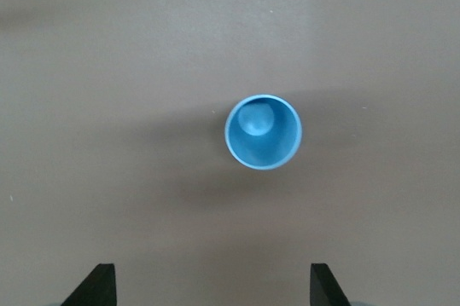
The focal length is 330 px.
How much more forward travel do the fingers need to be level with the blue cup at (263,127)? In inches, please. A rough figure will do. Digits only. 12
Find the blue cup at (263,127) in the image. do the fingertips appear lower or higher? lower
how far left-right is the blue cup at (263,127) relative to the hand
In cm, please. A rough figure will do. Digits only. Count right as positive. 5
